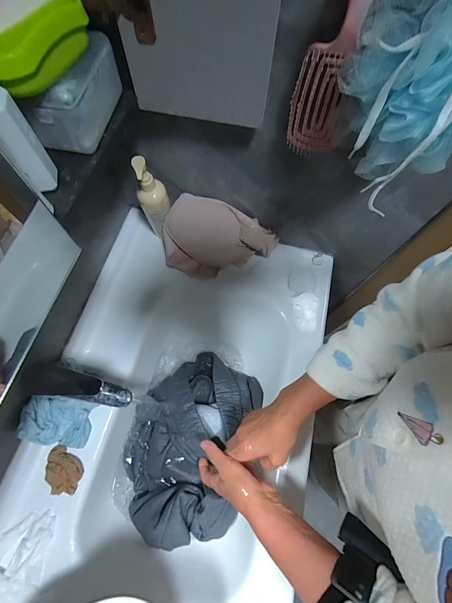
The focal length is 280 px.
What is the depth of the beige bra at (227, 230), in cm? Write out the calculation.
Endpoints: (163, 238), (278, 239)
Real size ≈ 23.8 cm
Apparent size = √((278 - 163)² + (239 - 238)²) = 115 px
Depth = focal length × real size / apparent size = 280 × 23.8 / 115 = 57.9 cm
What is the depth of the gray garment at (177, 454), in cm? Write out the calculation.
Endpoints: (209, 351), (164, 550)
Real size ≈ 38.3 cm
Apparent size = √((209 - 164)² + (550 - 351)²) = 204 px
Depth = focal length × real size / apparent size = 280 × 38.3 / 204 = 52.6 cm
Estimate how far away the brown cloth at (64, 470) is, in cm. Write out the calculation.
Endpoints: (59, 444), (59, 495)
Real size ≈ 8.1 cm
Apparent size = 495 - 444 = 51 px
Depth = focal length × real size / apparent size = 280 × 8.1 / 51 = 44.5 cm
